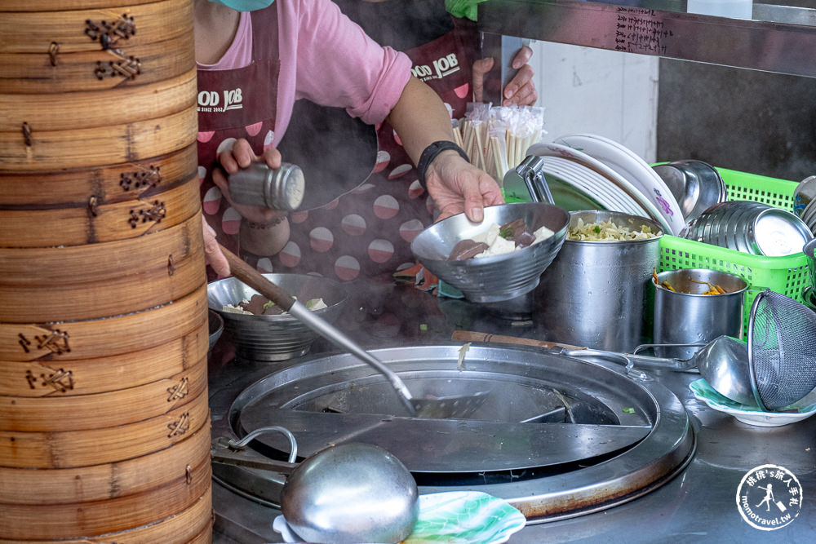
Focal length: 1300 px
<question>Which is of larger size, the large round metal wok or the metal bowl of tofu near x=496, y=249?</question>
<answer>The large round metal wok.</answer>
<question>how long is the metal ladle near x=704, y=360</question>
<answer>35 cm.</answer>
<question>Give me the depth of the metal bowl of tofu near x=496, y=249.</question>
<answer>158 cm.</answer>
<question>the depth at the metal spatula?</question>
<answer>142 cm.</answer>
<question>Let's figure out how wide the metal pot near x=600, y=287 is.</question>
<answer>14 cm.</answer>
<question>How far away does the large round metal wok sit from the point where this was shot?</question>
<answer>137 cm.</answer>
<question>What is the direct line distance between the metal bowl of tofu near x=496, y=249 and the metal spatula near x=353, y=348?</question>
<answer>26 cm.</answer>
